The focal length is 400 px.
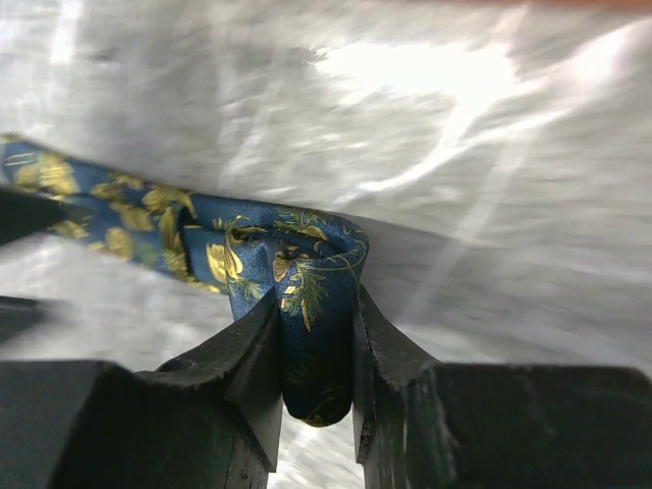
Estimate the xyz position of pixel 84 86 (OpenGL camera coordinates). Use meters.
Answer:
(-0.151, 0.095, -0.240)

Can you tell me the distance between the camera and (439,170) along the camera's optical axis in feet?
0.448

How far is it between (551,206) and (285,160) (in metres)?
0.103

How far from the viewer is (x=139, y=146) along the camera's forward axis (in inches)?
8.90

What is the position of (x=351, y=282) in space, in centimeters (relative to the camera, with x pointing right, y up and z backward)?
(0.6, -1.2, -12.2)

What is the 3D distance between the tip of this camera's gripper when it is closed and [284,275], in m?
0.030

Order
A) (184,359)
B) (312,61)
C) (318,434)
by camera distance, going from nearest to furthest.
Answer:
(184,359)
(312,61)
(318,434)

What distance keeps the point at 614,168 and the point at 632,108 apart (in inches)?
0.62

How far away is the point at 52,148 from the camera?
0.928ft

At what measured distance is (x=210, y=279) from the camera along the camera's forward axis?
211 mm

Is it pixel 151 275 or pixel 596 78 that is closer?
pixel 596 78

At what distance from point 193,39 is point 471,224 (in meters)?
0.148

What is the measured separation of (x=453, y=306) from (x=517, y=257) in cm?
3.0

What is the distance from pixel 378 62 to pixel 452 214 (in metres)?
0.058

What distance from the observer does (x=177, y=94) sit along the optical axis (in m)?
0.197

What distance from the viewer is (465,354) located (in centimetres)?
15.0

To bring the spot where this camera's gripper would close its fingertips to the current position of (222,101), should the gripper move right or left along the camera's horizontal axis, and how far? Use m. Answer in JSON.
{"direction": "left", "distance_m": 0.045}

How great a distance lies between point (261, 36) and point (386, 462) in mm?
158

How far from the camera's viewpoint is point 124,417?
4.0 centimetres

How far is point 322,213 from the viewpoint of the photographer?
164 millimetres

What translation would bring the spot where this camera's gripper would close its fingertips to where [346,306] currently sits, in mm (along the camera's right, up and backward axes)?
(9, 0, 30)

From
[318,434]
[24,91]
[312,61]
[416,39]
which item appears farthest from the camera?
[24,91]

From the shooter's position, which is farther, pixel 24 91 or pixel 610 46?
pixel 24 91

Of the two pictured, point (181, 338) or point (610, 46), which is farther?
point (181, 338)

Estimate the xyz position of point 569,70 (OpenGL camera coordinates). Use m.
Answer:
(0.065, 0.047, -0.109)

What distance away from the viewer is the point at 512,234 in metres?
0.129

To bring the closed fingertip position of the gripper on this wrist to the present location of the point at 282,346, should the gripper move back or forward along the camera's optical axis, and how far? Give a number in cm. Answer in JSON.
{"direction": "back", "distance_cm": 3.2}
